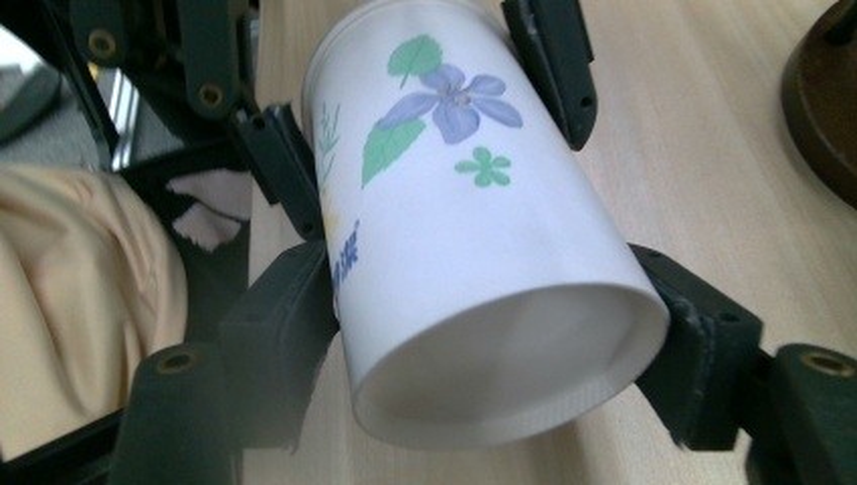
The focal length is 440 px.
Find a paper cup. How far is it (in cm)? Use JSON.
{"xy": [504, 314], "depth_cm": 5.5}
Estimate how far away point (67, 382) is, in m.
0.183
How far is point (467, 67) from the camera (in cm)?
8.4
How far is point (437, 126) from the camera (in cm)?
7.5
